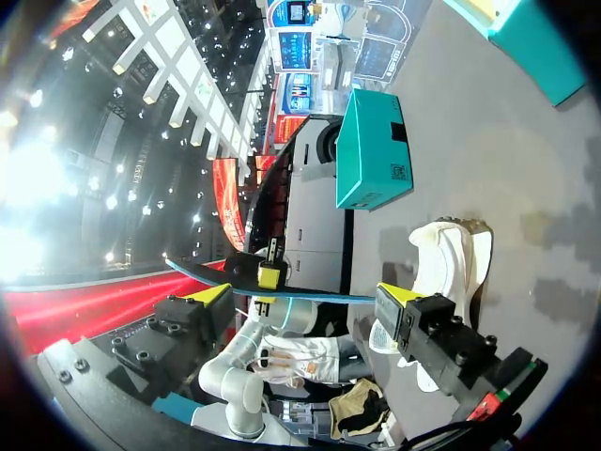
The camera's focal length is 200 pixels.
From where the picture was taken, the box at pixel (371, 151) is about 0.45 m away.
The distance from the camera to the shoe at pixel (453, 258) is 0.19 m.
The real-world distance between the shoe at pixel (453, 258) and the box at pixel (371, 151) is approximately 0.33 m.
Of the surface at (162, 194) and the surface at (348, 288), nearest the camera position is the surface at (348, 288).
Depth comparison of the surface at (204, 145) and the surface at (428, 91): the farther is the surface at (204, 145).
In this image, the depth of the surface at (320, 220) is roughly 2.77 m.
